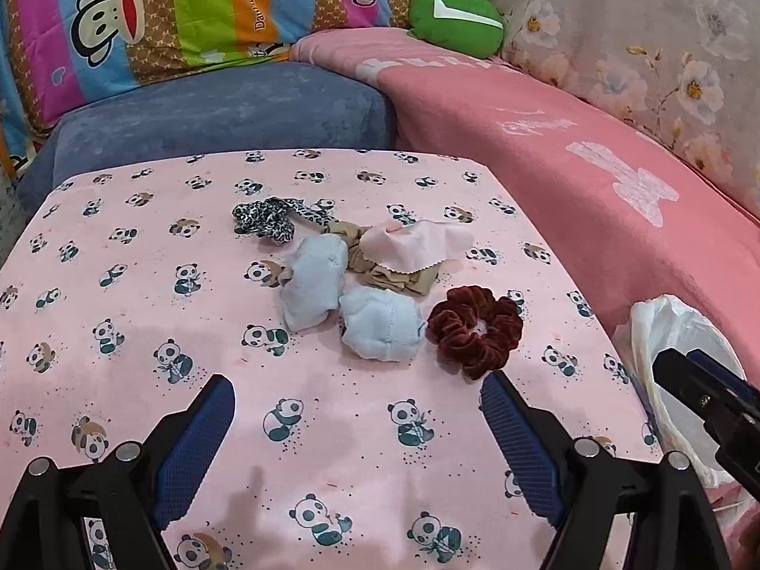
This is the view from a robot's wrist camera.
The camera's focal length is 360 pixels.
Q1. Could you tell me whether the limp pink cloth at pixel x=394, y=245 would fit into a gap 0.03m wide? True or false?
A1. false

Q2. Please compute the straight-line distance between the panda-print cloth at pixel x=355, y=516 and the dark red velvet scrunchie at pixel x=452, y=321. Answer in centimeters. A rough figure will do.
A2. The distance is about 15cm.

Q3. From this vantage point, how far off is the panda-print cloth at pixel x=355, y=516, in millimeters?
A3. The panda-print cloth at pixel x=355, y=516 sits about 179mm away.

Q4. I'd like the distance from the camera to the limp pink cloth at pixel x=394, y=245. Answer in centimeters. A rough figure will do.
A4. About 27cm.

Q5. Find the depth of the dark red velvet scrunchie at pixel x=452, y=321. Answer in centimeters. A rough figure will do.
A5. Roughly 26cm from the viewpoint.

